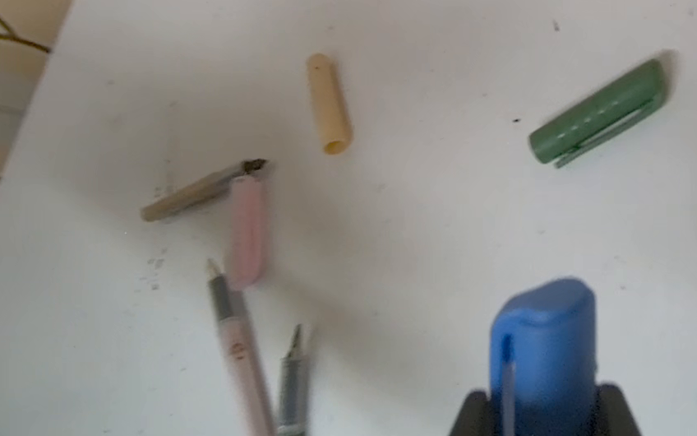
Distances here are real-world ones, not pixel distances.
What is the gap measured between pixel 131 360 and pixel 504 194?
0.286m

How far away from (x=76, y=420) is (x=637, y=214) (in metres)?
0.402

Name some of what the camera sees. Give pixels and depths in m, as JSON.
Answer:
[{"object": "blue cap", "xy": [545, 376], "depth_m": 0.082}, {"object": "green cap", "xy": [601, 113], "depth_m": 0.185}, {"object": "tan cap", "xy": [327, 103], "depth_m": 0.312}]

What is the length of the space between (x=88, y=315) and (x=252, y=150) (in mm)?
186

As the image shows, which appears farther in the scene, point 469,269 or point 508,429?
point 469,269

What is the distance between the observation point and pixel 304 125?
0.338m

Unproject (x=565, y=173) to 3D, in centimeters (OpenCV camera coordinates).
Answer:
(8.3, -1.4, 20.5)

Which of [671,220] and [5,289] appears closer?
[671,220]

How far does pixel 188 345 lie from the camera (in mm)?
384

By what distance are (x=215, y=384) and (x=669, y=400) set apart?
9.90 inches

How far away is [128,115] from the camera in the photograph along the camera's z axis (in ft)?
1.680

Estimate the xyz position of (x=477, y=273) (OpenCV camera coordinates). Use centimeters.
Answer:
(5.3, 2.2, 23.2)

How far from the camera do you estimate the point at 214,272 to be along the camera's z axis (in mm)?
377

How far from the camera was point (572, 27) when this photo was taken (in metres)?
0.209

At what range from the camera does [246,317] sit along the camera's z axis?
0.347 m

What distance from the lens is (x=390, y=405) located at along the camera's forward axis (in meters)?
0.260

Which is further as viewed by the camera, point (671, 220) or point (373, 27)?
point (373, 27)

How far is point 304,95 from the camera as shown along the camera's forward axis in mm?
343
